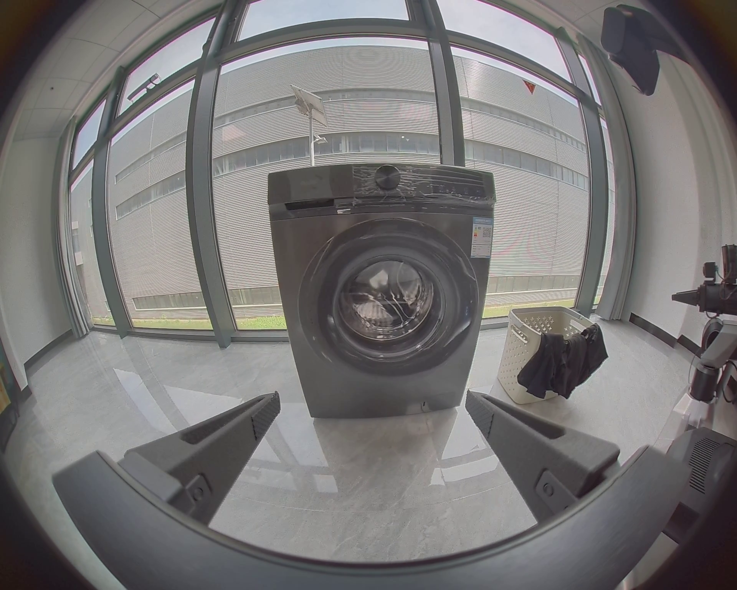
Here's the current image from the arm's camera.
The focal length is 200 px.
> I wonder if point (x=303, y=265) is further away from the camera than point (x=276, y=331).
No.
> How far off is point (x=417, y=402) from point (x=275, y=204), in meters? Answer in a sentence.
The Euclidean distance from point (x=275, y=204) to point (x=417, y=402) measures 0.748 m.
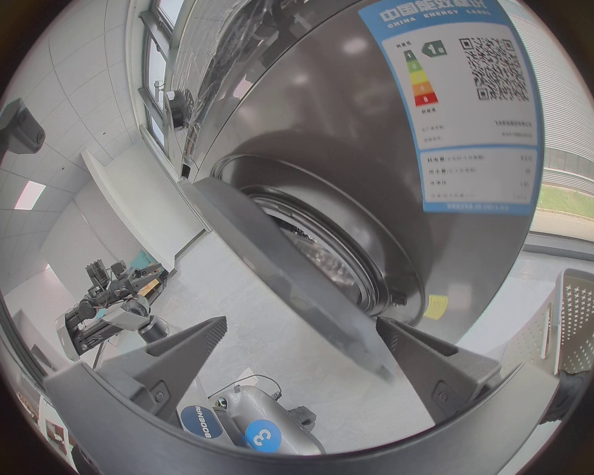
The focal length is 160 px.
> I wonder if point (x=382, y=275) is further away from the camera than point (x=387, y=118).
Yes.
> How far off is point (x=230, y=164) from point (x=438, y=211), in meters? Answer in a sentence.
The Euclidean distance from point (x=438, y=211) to point (x=230, y=164) measures 0.203 m.
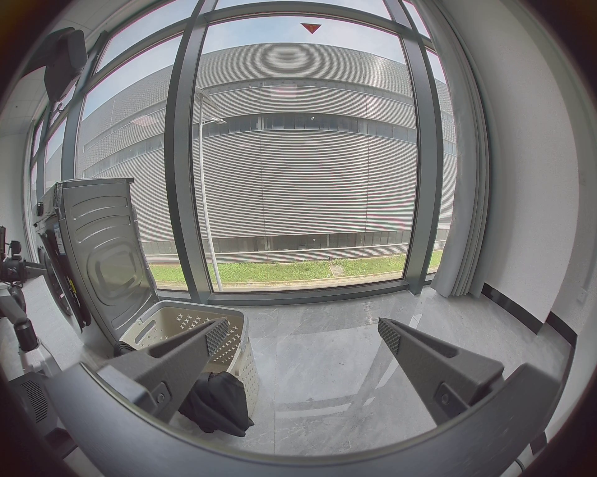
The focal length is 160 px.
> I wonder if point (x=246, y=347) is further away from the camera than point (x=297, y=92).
No.
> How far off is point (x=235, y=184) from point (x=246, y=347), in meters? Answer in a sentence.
The Euclidean distance from point (x=246, y=347) to point (x=235, y=184) measures 0.763 m.
